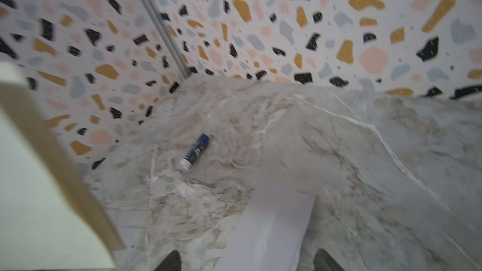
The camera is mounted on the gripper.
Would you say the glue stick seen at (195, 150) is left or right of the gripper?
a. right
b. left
b. left
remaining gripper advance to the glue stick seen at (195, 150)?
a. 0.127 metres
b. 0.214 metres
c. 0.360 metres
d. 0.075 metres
c. 0.360 metres
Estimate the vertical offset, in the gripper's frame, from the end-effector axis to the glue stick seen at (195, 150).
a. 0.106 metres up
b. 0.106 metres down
b. 0.106 metres down
